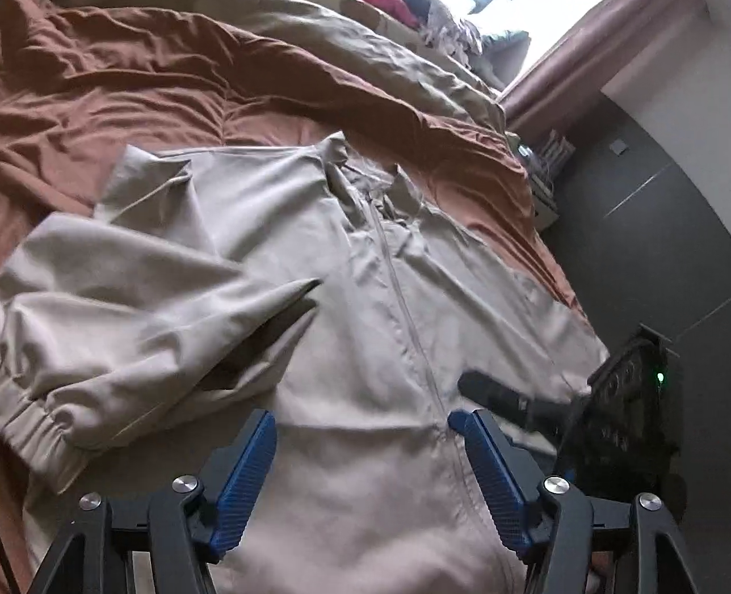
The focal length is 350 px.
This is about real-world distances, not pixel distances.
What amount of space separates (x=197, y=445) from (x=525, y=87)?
5.943ft

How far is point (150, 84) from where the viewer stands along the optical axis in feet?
1.175

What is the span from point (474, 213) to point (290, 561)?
683mm

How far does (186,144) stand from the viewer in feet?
1.146

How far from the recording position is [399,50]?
823 mm

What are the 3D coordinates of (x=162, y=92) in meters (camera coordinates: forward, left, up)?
(0.365, 0.281, 0.292)

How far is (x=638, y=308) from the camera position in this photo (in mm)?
1251

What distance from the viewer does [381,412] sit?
11.00 inches

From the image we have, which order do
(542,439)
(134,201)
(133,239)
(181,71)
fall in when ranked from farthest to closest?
(181,71), (134,201), (133,239), (542,439)

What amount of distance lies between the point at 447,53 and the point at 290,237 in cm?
153.3

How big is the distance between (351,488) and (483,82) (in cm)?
187.5

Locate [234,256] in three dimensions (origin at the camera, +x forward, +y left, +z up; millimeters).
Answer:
(284, 112, 36)

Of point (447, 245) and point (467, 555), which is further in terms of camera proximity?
point (447, 245)

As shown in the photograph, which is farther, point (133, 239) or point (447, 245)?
point (447, 245)

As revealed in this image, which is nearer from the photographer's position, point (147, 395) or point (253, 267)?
point (147, 395)

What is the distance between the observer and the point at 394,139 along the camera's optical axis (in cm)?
63.4

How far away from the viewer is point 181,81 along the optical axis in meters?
0.393

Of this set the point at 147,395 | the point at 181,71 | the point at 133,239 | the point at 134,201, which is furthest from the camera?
the point at 181,71

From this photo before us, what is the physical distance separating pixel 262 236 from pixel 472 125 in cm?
80.2

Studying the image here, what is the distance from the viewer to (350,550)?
0.189m

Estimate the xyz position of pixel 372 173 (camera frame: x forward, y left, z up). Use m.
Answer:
(0.521, -0.011, 0.192)

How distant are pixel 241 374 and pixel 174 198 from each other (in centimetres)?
18.4

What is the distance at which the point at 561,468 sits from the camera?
0.164m
